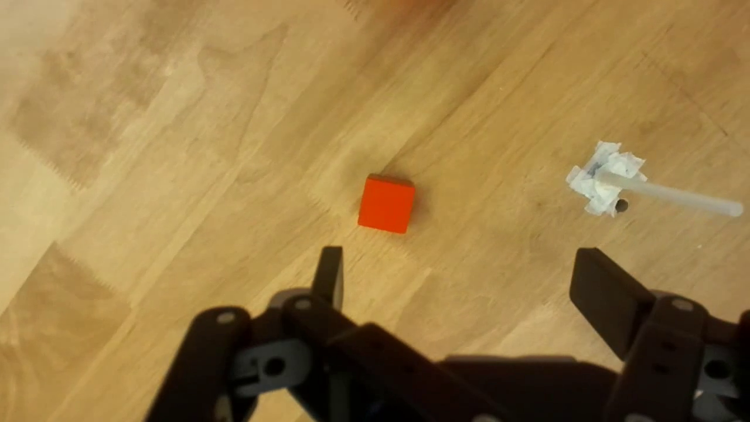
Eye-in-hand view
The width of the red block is 3.4 cm.
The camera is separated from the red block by 27.9 cm.
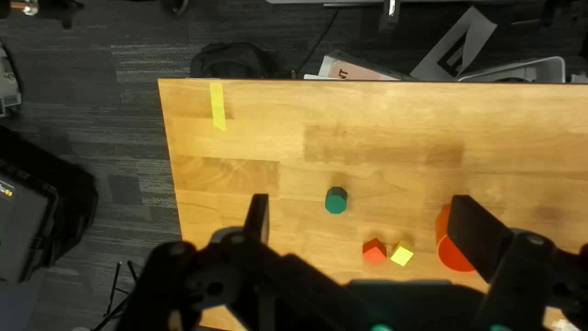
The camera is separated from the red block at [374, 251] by 62.8 cm.
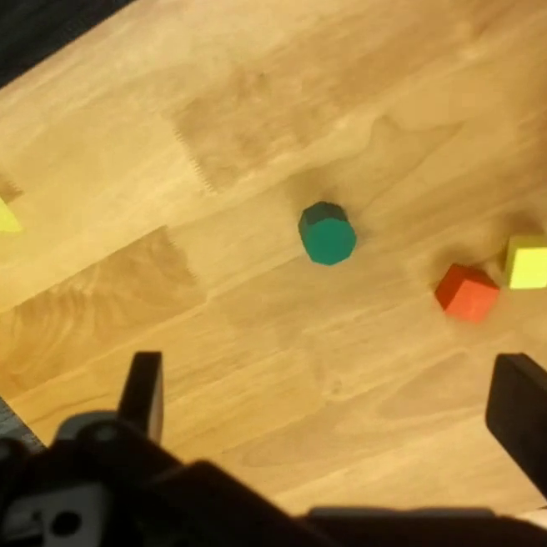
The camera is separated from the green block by 45.2 cm.
